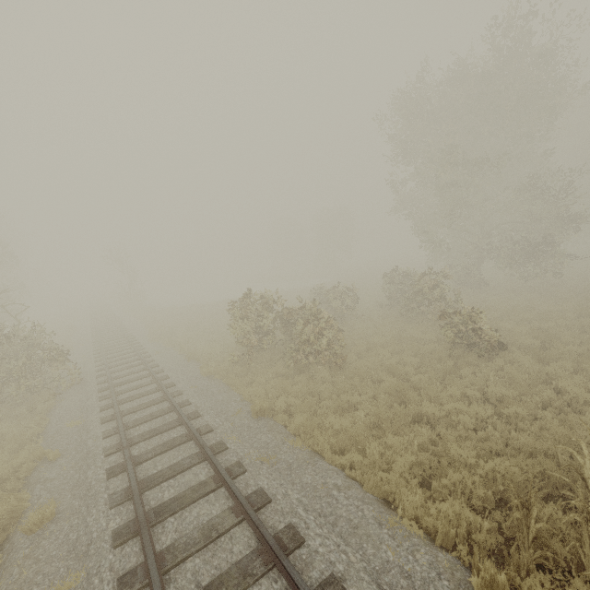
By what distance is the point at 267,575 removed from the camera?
423 cm

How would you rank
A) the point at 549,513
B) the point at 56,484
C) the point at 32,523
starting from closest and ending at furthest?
the point at 549,513 < the point at 32,523 < the point at 56,484

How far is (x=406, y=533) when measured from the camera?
4766 millimetres

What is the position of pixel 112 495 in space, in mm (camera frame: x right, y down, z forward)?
(-3763, 4145, 6098)

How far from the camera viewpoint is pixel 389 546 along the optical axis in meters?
4.57

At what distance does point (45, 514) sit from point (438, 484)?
781 centimetres

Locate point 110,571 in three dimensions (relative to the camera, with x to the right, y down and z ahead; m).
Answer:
(-2.88, 4.30, 4.59)

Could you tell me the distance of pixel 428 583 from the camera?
4.02 meters

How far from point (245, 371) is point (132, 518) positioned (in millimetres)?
7053

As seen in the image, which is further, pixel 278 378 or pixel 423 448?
pixel 278 378

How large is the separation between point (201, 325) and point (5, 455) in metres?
14.1

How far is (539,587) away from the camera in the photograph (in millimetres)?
3838

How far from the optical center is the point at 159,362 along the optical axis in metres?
14.5

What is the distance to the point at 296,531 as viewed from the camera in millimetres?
4785

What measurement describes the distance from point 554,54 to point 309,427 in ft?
86.9

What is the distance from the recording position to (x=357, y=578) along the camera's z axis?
160 inches

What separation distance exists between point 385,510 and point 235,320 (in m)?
9.31

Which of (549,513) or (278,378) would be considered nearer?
(549,513)

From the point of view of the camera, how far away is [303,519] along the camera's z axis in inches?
199

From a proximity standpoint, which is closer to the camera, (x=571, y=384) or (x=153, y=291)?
(x=571, y=384)

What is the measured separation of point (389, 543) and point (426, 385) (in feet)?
19.0

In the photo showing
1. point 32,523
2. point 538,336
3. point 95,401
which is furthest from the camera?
point 538,336

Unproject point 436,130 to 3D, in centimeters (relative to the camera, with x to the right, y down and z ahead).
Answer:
(1079, -1254, 2248)
